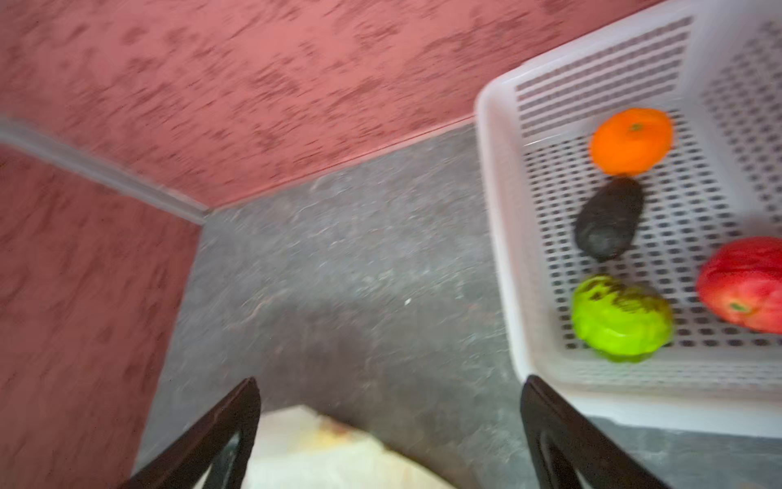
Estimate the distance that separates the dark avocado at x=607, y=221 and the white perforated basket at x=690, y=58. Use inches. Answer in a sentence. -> Measured point to point, the dark avocado at x=607, y=221 and the white perforated basket at x=690, y=58 are 7.8 in apart.
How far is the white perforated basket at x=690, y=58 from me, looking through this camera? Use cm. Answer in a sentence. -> From where the picture was taken, the white perforated basket at x=690, y=58 is about 30.1 cm away.
